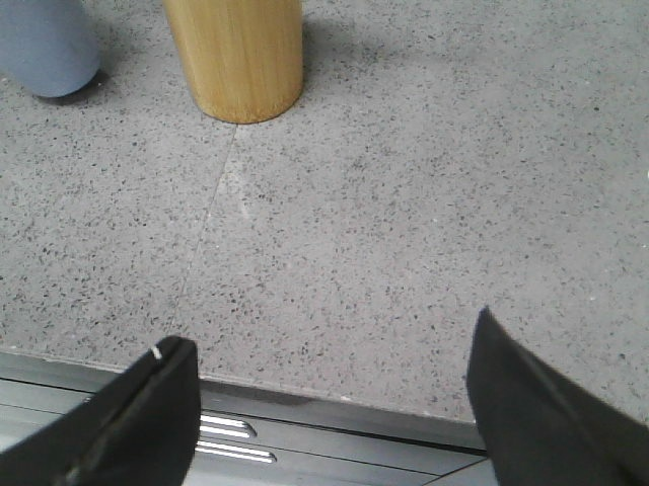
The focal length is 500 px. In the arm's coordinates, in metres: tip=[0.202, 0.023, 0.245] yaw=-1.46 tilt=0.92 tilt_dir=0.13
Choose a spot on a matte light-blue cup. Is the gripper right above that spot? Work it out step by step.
Matte light-blue cup: at (48, 43)
Spot straight below the gripper: (341, 458)
Gap right in the image ~ -0.167 m
Gap up in the image ~ 0.221 m
Image right, in the arm's axes = (cos(yaw), sin(yaw)) = (cos(-1.46), sin(-1.46)) = (0.111, -0.994)
Image up, in the arm's axes = (-sin(yaw), cos(yaw)) = (0.994, 0.111)
Move = gap right * image right + gap up * image up = -0.167 * (0.111, -0.994) + 0.221 * (0.994, 0.111) = (0.201, 0.191) m
New position = tip + move = (0.202, 0.023) + (0.201, 0.191) = (0.403, 0.214) m
Length of the move = sqrt(0.201**2 + 0.191**2) = 0.277 m
Lined up (within 0.02 m)? 0.277 >= 0.02, so no
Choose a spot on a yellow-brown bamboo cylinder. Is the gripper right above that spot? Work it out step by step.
Yellow-brown bamboo cylinder: at (239, 46)
Spot straight below the gripper: (341, 458)
Gap right in the image ~ -0.050 m
Gap up in the image ~ 0.204 m
Image right, in the arm's axes = (cos(yaw), sin(yaw)) = (cos(-1.46), sin(-1.46)) = (0.111, -0.994)
Image up, in the arm's axes = (-sin(yaw), cos(yaw)) = (0.994, 0.111)
Move = gap right * image right + gap up * image up = -0.050 * (0.111, -0.994) + 0.204 * (0.994, 0.111) = (0.197, 0.072) m
New position = tip + move = (0.202, 0.023) + (0.197, 0.072) = (0.399, 0.095) m
Length of the move = sqrt(0.197**2 + 0.072**2) = 0.210 m
Lined up (within 0.02 m)? 0.210 >= 0.02, so no
